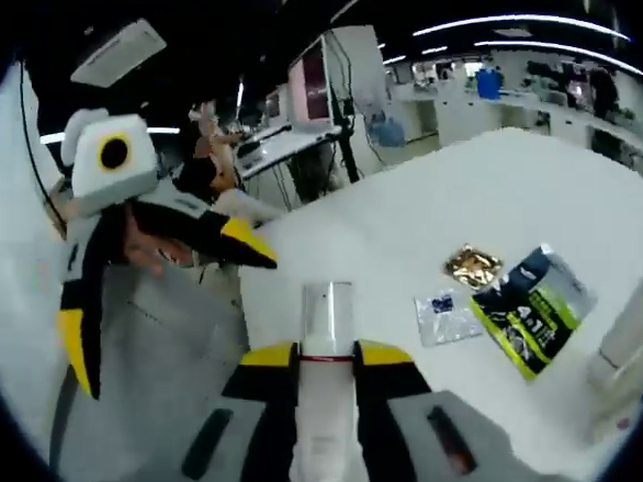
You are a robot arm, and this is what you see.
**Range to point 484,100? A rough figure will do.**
65 in

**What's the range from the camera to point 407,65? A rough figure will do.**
156 in

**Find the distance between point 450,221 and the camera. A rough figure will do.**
13 in

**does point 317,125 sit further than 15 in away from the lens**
yes

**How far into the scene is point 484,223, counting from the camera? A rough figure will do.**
11 in

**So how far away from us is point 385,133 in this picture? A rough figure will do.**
125 in

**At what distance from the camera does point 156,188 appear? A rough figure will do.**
6 in

